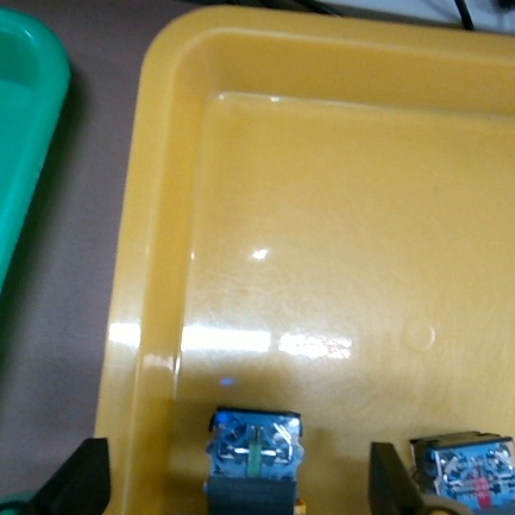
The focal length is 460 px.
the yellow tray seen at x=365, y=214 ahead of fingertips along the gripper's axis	6.6 centimetres.
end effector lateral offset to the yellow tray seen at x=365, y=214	5.5 centimetres to the right.
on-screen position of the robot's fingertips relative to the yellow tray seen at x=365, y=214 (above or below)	Below.
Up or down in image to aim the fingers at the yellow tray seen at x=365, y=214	Up.
